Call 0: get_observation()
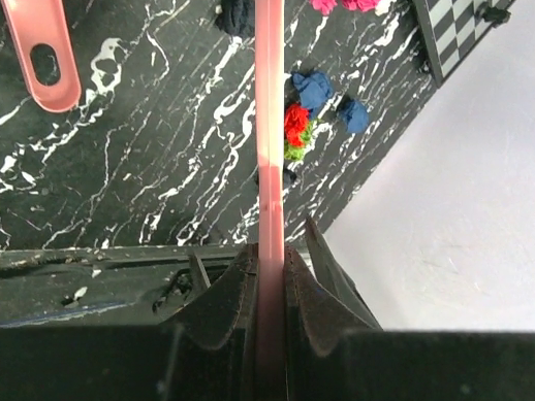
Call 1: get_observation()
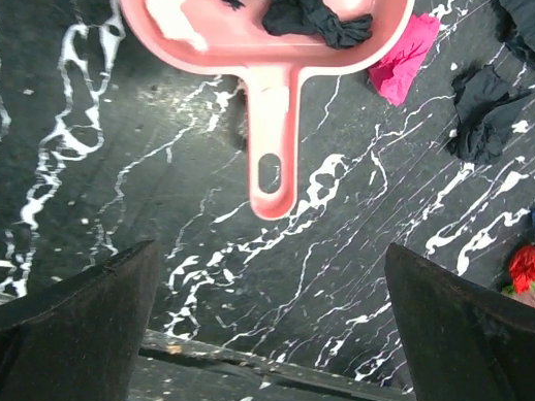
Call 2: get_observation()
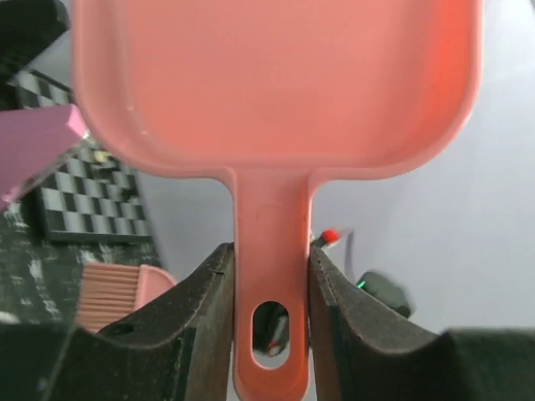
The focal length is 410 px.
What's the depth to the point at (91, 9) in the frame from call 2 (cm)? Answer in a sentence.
It's roughly 14.4 centimeters from the lens.
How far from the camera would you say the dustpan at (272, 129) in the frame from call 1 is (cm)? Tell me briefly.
Maybe 21.5 centimeters.
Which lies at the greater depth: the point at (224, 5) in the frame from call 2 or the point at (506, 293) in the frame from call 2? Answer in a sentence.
That's the point at (506, 293) in the frame from call 2.
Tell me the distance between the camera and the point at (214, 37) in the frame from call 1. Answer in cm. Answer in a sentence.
It's roughly 21.2 centimeters from the lens.
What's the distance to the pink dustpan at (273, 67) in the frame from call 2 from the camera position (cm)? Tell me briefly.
15.4 centimeters or so.
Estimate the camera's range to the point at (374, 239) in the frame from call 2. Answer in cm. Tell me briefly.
Somewhere near 91.1 centimeters.
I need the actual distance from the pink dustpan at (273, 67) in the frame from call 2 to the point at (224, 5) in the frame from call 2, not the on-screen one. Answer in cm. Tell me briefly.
approx 3.0 centimeters
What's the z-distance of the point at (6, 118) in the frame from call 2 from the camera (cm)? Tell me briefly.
46.2 centimeters, roughly.
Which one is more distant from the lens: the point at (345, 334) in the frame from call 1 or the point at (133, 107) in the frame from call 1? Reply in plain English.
Looks like the point at (345, 334) in the frame from call 1.
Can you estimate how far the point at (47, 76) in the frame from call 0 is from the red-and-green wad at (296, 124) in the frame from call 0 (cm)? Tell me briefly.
26.2 centimeters
